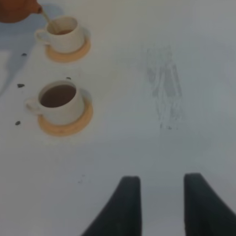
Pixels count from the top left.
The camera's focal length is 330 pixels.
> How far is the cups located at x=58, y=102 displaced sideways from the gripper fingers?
11.4 cm left
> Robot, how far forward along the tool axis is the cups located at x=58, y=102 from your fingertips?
29.4 cm
